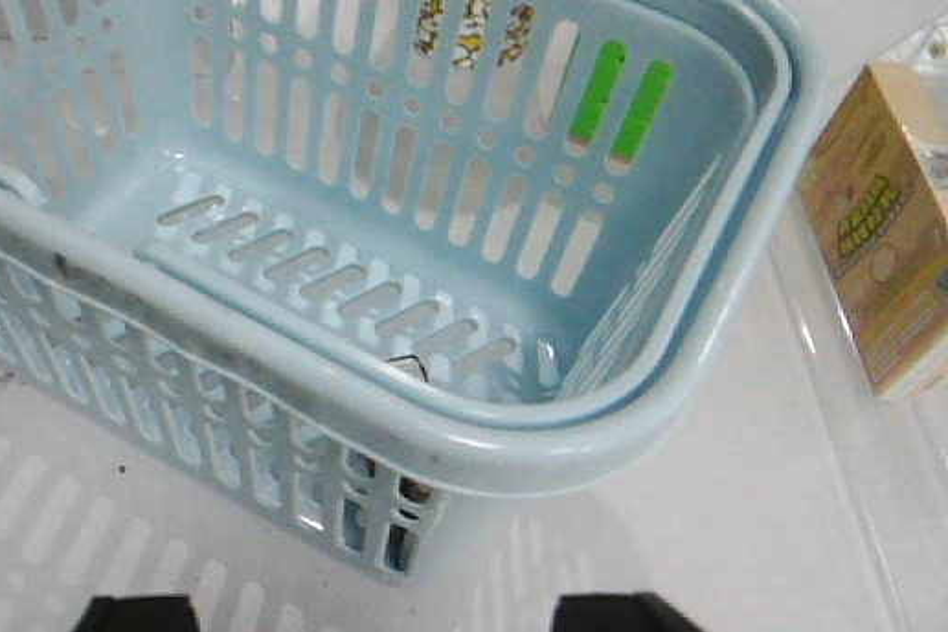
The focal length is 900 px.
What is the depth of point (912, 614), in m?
0.400
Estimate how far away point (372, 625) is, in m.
0.377
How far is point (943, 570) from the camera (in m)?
0.412
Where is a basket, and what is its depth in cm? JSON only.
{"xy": [383, 261], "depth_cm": 46.9}
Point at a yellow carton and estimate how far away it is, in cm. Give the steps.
Position in the image: (877, 210)
Edge pixels: (873, 65), (873, 386)
Apparent span = 386 - 65 = 321 px
Physical span ≈ 16.2 cm
Depth = focal length × physical span / apparent span = 900 × 16.2 / 321 = 45.4 cm
